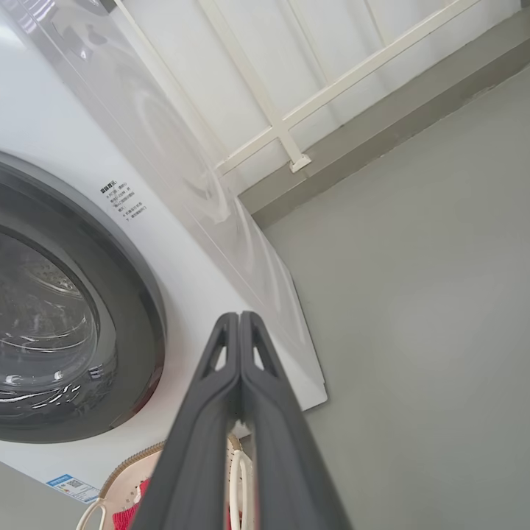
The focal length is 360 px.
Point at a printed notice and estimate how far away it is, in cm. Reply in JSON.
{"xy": [122, 197], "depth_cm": 40.2}
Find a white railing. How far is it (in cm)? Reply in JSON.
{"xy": [283, 122], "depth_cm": 120.1}
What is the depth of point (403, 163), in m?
1.048
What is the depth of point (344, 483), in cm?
51.0
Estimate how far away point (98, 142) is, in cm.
37.3
